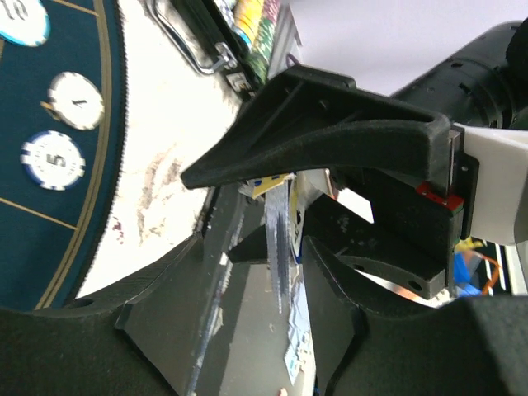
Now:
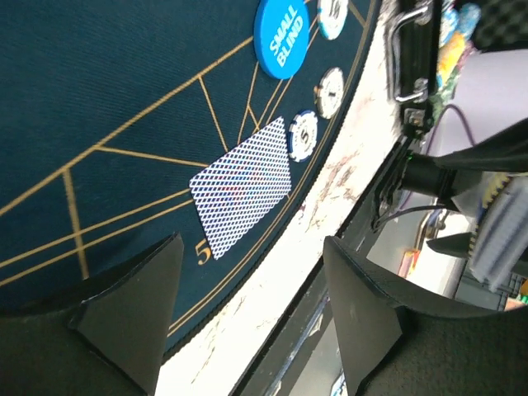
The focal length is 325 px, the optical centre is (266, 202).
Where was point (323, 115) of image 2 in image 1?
[78, 127]
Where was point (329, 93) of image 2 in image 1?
[74, 102]
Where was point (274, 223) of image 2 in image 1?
[65, 262]
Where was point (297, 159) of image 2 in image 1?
[59, 188]
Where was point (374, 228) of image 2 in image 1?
[252, 201]
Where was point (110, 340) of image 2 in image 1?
on the gripper
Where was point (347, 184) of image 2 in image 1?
hidden
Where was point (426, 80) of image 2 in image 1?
[223, 43]
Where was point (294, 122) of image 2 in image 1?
[25, 152]
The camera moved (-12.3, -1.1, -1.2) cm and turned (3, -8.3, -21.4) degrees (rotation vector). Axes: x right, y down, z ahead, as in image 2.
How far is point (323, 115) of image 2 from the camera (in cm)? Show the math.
In image 1: (78, 127)
Lens distortion: small
Corrected for the turn = (78, 127) rotated by (-3, 8.3, 21.4) degrees = (171, 98)
Shift in x = 171 − 323 = -152 px
Pixels from centre = 171 − 266 = -95 px
Depth = (focal length × move right − pixels from centre × move ahead) ÷ shift = (325 × (-12.3) − (-95) × (-1.2)) ÷ (-152) = (-3997.5 − 114) ÷ (-152) = -4111.5 ÷ (-152) = 27.0 cm
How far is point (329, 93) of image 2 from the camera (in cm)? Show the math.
In image 1: (74, 102)
Lens distortion: small
Corrected for the turn = (74, 102) rotated by (-3, 8.3, 21.4) degrees = (176, 76)
Shift in x = 176 − 329 = -153 px
Pixels from centre = 176 − 266 = -90 px
Depth = (focal length × move right − pixels from centre × move ahead) ÷ shift = (325 × (-12.3) − (-90) × (-1.2)) ÷ (-153) = (-3997.5 − 108) ÷ (-153) = -4105.5 ÷ (-153) = 26.8 cm
